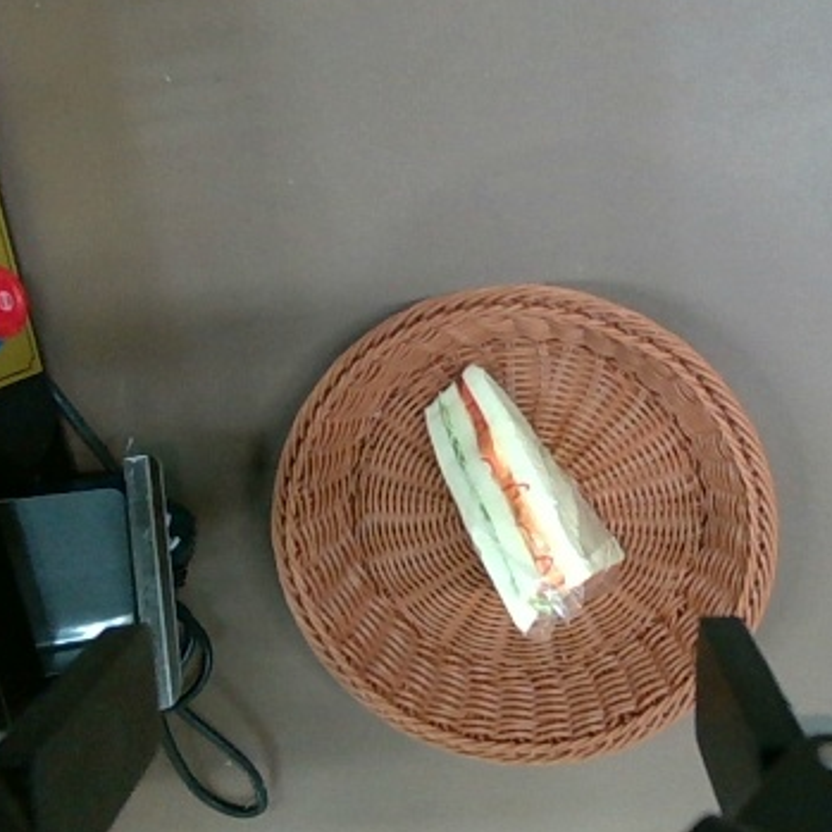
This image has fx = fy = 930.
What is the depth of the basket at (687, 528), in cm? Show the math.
True size ~ 29.3 cm
Opposite edges: (373, 712), (671, 331)
Size in the image = sqrt((671 - 373)**2 + (712 - 331)**2) = 484 px
Depth = focal length * true size / size in the image = 930 * 29.3 / 484 = 56.3 cm
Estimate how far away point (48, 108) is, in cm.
55.4
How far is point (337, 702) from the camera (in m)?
0.622
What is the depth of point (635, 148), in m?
0.542
